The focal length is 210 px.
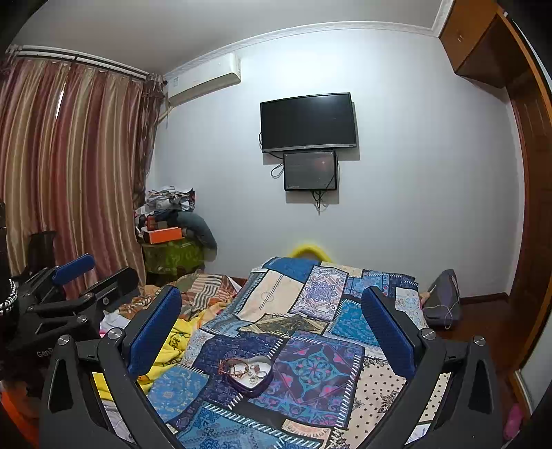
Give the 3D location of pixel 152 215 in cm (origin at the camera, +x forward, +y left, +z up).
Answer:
(168.4, 102.7, 11.4)

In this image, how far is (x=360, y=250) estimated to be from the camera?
5.016 ft

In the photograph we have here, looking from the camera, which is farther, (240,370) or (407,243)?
(407,243)

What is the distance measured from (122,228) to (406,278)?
2134 mm

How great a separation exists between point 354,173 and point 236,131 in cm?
105.6

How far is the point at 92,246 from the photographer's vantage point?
4.513ft

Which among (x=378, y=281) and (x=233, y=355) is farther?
(x=378, y=281)

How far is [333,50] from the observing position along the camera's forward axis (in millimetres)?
1283

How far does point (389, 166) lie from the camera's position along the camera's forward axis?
134.0cm

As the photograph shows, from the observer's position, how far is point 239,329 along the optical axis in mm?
581

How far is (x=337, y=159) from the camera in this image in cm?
147.2

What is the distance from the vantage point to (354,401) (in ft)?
0.96

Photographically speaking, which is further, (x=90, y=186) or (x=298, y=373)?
(x=90, y=186)

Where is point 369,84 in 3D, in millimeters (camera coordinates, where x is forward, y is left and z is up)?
(1256, -792, 1130)

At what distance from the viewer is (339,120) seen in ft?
4.43

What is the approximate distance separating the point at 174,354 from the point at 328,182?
137.4 cm

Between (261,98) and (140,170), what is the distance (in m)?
1.43

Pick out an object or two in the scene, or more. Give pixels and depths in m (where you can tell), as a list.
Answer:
- rings (257, 375)
- grey bag (443, 301): 1.082 m
